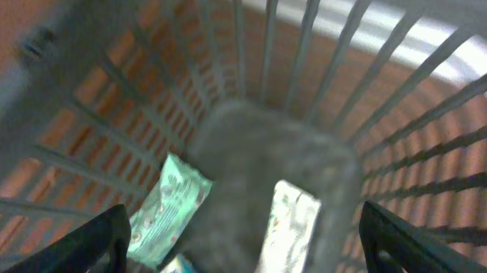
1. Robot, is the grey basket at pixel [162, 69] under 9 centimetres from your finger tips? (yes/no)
no
